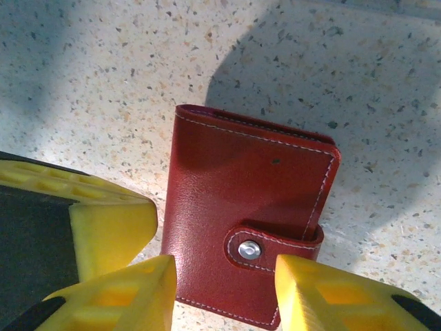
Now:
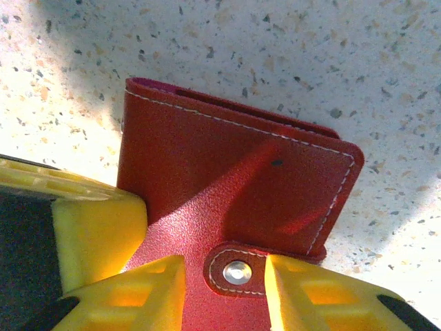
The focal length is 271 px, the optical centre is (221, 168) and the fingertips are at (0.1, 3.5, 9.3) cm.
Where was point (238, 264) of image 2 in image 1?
[250, 243]
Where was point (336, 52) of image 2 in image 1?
[329, 79]
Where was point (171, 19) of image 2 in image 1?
[211, 63]
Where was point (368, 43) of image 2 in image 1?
[352, 71]
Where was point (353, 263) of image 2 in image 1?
[360, 252]
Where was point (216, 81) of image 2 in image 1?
[241, 104]
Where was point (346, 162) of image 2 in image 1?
[327, 159]
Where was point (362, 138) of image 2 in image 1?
[356, 143]
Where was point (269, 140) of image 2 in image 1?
[269, 145]
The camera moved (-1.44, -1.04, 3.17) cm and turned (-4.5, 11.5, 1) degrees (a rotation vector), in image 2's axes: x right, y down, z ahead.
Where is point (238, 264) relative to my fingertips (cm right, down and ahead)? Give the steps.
Same point in image 1: (250, 243)
Lens distortion: small
With the camera's turn undone = (250, 243) rotated by (4.5, -11.5, -1) degrees = (196, 220)
Parallax in y = 220 - 264 = -44 px
Pixels from centre = 220 - 168 = 52 px
Depth = (focal length · move down - pixels from centre · move ahead) / parallax = (271 · (-1.04) - 52 · 3.17) / (-44) = (-281.84 - 164.84) / (-44) = -446.68 / (-44) = 10.2 cm
Right of the camera = (x - centre x) · depth / focal length = (238 - 221) · 10.2 / 271 = 0.6 cm
Down from the camera = (y - centre y) · depth / focal length = (264 - 168) · 10.2 / 271 = 3.6 cm
From the fingertips = (right, down, depth) - fingertips = (0.6, 3.6, 10.2) - (0.1, 3.5, 9.3) = (0.5, 0.1, 0.9) cm
Would closing now pinch that exact spot? maybe
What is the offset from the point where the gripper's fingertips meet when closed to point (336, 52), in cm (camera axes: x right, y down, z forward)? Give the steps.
Same point in image 1: (329, 79)
Lens distortion: small
With the camera's turn undone = (329, 79) rotated by (4.5, -11.5, -1) degrees = (270, 59)
Parallax in x = 270 - 336 = -66 px
Pixels from centre = 270 - 221 = 49 px
Depth = (focal length · move right - pixels from centre · move ahead) / parallax = (271 · (-1.44) - 49 · 3.17) / (-66) = (-390.24 - 155.33) / (-66) = -545.57 / (-66) = 8.3 cm
Right of the camera = (x - centre x) · depth / focal length = (336 - 221) · 8.3 / 271 = 3.5 cm
Down from the camera = (y - centre y) · depth / focal length = (52 - 168) · 8.3 / 271 = -3.6 cm
From the fingertips = (right, down, depth) - fingertips = (3.5, -3.6, 8.3) - (0.1, 3.5, 9.3) = (3.4, -7.1, -1.0) cm
Would closing now pinch that exact spot? no
